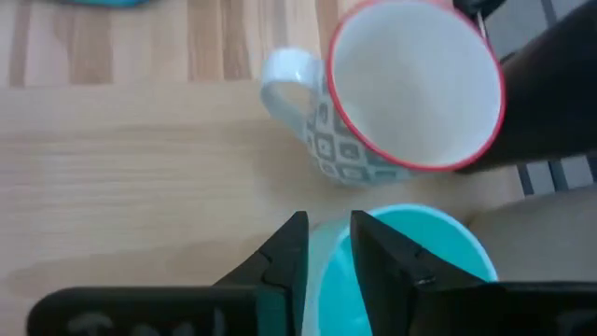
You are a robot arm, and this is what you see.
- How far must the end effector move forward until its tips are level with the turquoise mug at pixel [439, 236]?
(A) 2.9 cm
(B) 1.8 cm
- A
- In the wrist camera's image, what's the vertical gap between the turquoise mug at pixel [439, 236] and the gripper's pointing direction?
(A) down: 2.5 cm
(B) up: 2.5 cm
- A
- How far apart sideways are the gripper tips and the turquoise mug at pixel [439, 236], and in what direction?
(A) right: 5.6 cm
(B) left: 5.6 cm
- A
